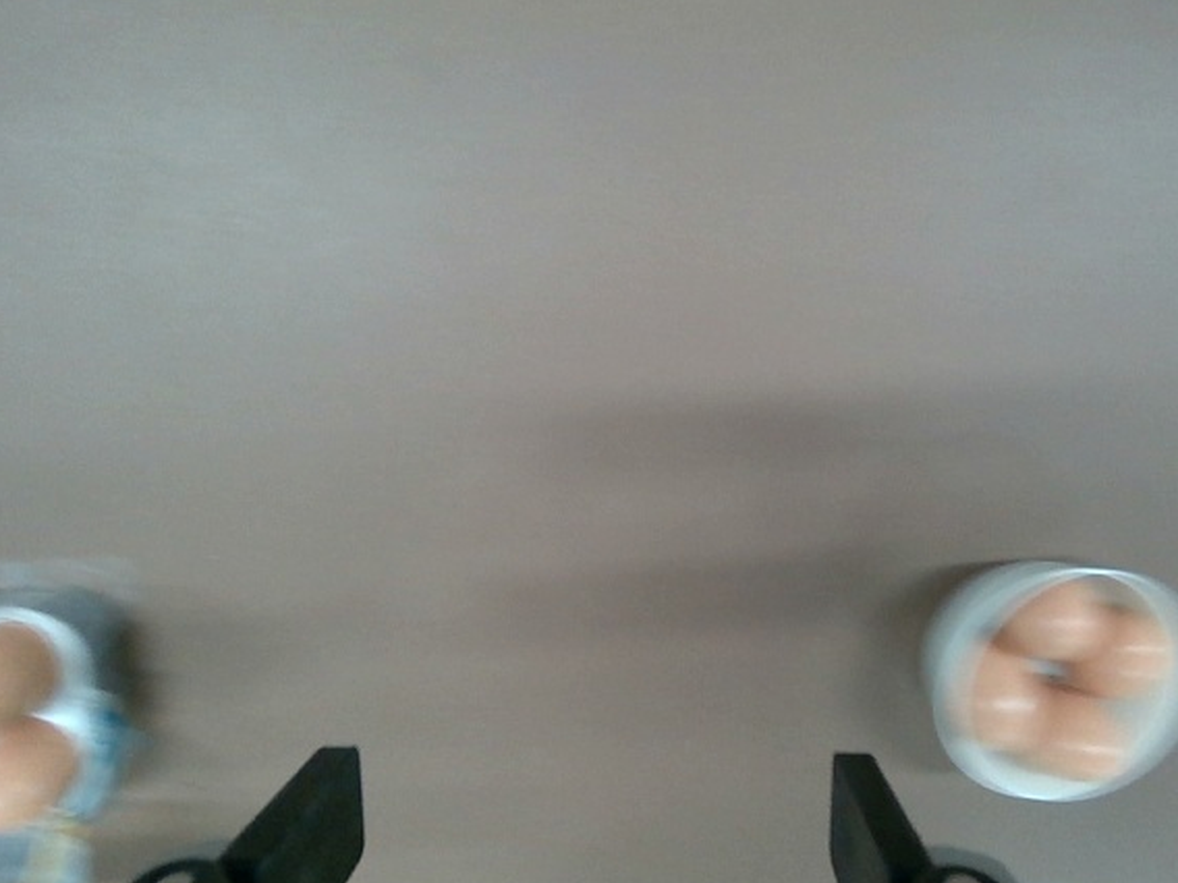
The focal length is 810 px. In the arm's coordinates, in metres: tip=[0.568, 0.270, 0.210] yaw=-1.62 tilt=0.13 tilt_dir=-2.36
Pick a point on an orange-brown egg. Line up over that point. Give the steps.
Orange-brown egg: pixel (32, 755)
Going straight down, the gripper lands at: (584, 513)
Error right in the image ≈ -0.227 m
Error up in the image ≈ -0.082 m
Image right, in the arm's axes = (cos(yaw), sin(yaw)) = (cos(-1.62), sin(-1.62)) = (-0.049, -0.999)
Image up, in the arm's axes = (-sin(yaw), cos(yaw)) = (0.999, -0.049)
Move = error right × image right + error up × image up = -0.227 × (-0.049, -0.999) + (-0.082) × (0.999, -0.049) = (-0.071, 0.231) m
Target = tip + move = (0.568, 0.270) + (-0.071, 0.231) = (0.497, 0.501) m
Length of the move = √((-0.071)² + 0.231²) = 0.242 m
Lined up before moving (within 0.02 m)? 0.242 ≥ 0.02, so no
